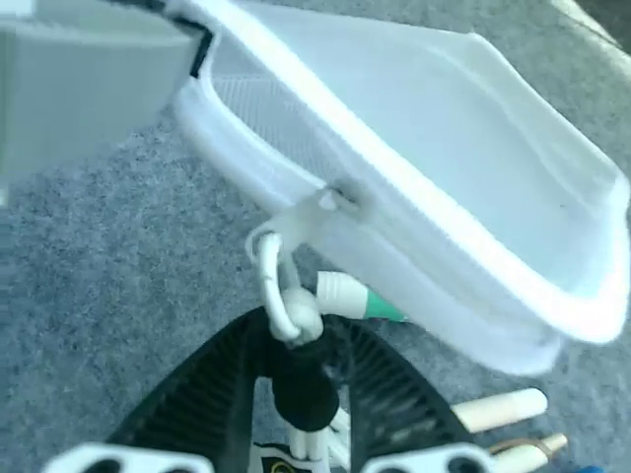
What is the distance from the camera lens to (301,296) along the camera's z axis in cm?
10.8

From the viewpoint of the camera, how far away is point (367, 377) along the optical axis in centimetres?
9.8

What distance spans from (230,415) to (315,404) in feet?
0.09

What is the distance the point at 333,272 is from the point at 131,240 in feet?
0.30

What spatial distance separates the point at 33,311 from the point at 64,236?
35mm

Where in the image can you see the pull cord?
(268, 266)

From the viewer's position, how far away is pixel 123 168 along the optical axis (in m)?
0.22

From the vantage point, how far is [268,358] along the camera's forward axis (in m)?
0.11

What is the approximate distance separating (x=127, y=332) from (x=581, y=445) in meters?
0.20

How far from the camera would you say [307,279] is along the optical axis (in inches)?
8.05

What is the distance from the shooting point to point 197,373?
9.6 centimetres

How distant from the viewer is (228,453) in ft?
0.27

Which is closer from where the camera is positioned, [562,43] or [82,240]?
[82,240]

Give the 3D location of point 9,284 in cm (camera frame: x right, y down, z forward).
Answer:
(-13.3, 2.0, 18.6)

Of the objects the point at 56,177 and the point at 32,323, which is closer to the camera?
the point at 32,323

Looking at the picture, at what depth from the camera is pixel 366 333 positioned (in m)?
0.11

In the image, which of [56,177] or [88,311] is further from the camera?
[56,177]

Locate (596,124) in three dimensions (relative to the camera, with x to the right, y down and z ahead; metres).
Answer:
(0.164, -0.068, 0.270)
